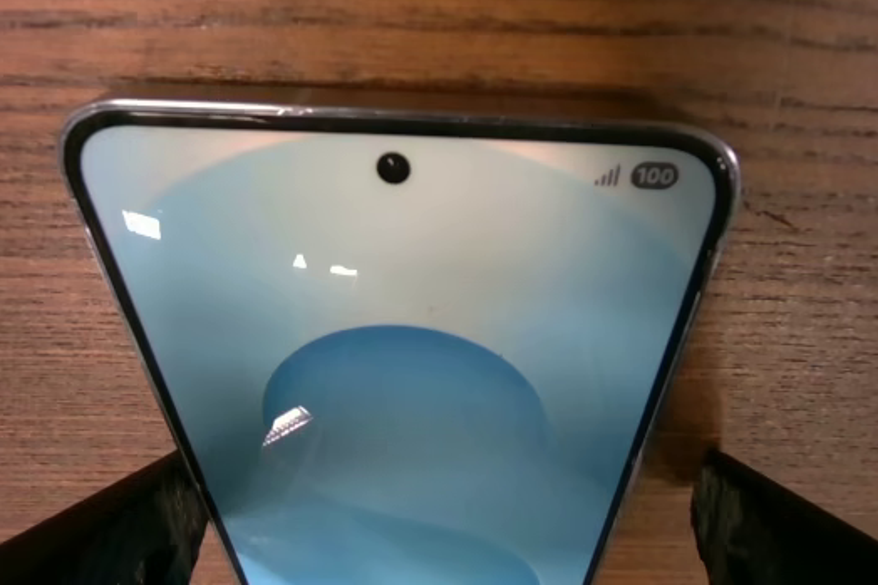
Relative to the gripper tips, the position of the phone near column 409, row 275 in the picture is higher.
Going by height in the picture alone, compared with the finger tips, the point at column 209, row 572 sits lower.
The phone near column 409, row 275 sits 2 inches from the gripper's fingertips.
